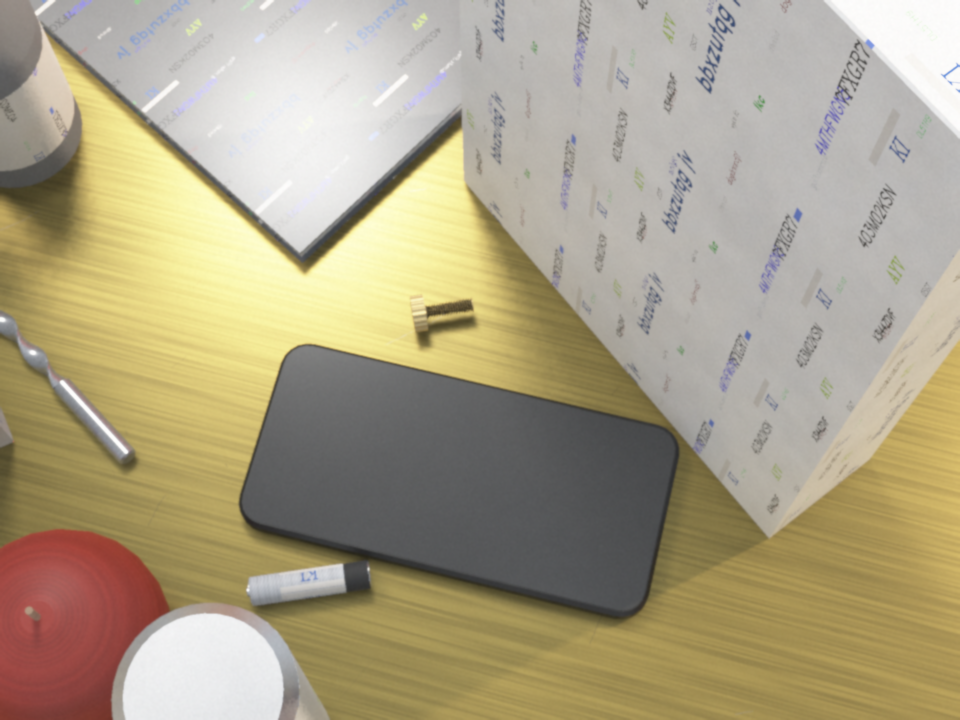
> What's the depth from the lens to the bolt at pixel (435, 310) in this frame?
~637 mm
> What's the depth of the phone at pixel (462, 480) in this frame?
~613 mm
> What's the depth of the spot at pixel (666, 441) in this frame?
~619 mm
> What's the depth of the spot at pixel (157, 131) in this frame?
~673 mm
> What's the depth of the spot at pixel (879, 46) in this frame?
~348 mm
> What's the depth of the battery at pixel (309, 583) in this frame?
~598 mm
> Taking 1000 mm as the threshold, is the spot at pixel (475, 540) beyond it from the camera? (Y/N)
N
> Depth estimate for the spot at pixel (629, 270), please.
~563 mm
